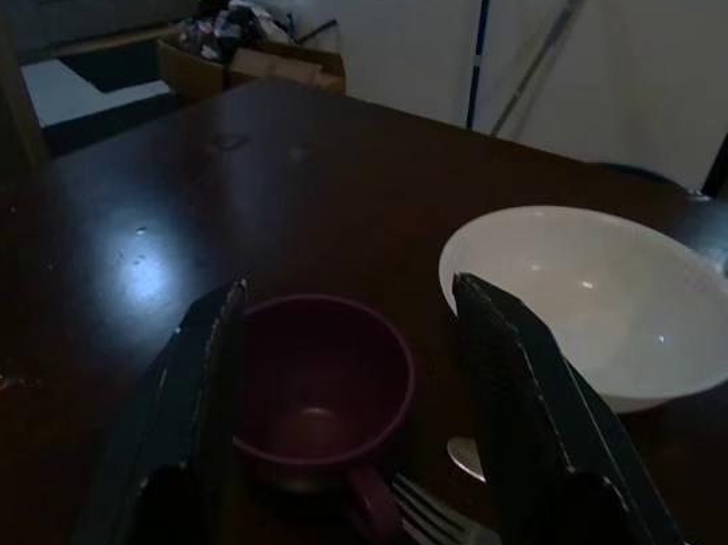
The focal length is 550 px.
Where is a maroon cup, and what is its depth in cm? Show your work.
Position in the image: (322, 386)
Endpoints: (315, 491), (335, 296)
Size in pixels = sqrt((335 - 315)^2 + (491 - 296)^2) = 196 px
True size: about 9.7 cm
Depth = focal length * true size / size in pixels = 550 * 9.7 / 196 = 27.2 cm
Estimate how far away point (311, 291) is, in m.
0.390
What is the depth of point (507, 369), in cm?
8.4
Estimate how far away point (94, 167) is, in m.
0.560
